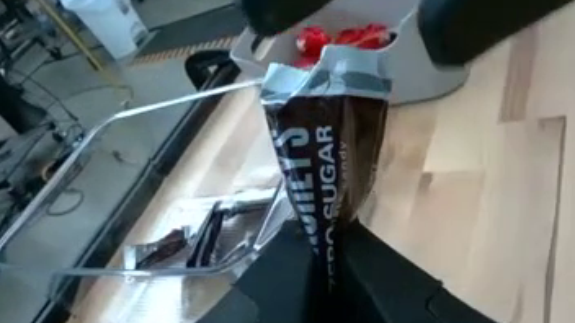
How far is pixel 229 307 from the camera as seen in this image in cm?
6.9

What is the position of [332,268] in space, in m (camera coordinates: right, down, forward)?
(0.008, 0.018, 0.092)

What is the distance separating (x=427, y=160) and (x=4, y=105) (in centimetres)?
359.1

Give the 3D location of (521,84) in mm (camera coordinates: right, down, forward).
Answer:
(168, -56, 383)

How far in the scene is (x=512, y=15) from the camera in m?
0.081

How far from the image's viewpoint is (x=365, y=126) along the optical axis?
0.304 ft

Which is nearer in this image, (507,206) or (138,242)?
(507,206)

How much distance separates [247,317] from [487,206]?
0.922 feet

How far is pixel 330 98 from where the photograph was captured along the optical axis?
8.9cm

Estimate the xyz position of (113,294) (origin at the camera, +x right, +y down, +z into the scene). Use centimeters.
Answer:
(-14.2, 10.8, 42.9)

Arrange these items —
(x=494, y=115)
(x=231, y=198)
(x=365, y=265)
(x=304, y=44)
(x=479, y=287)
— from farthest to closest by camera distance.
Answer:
(x=304, y=44) > (x=231, y=198) > (x=494, y=115) > (x=479, y=287) > (x=365, y=265)

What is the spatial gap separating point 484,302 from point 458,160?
11.1cm

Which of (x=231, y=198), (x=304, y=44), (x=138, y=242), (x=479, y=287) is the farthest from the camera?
(x=304, y=44)

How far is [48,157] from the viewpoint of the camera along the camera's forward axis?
10.470 feet

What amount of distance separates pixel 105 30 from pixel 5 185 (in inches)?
55.55

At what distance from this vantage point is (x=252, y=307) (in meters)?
0.069

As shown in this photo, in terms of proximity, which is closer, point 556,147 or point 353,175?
point 353,175

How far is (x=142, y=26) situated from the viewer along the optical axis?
13.479 feet

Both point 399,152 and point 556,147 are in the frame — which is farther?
point 399,152

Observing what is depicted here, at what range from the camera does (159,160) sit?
0.531 meters

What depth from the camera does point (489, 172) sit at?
0.337m

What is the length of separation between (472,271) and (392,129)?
5.94 inches

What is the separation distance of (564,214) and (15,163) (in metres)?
3.434
